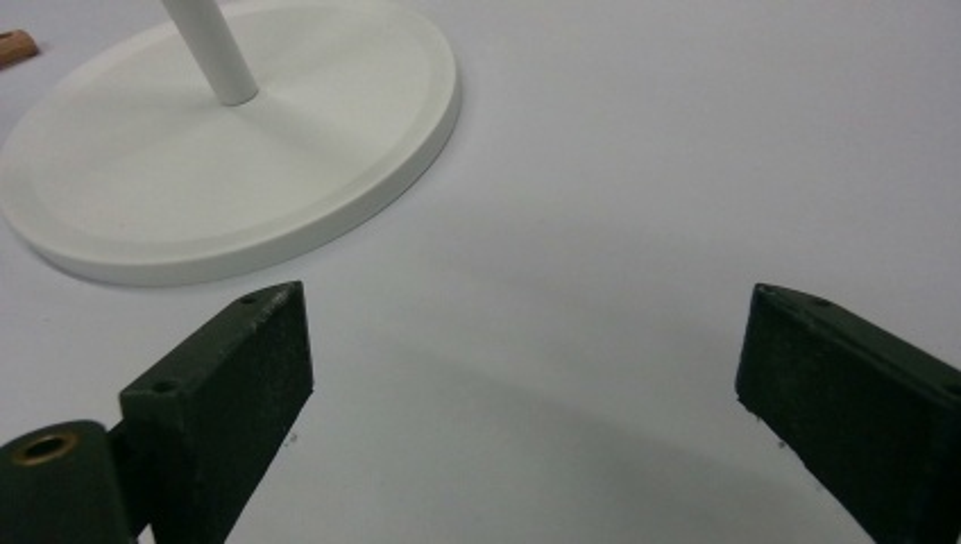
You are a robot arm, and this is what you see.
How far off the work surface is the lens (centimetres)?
roughly 12.6 centimeters
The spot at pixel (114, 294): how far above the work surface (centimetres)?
roughly 0.0 centimeters
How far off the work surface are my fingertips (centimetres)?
roughly 3.2 centimeters
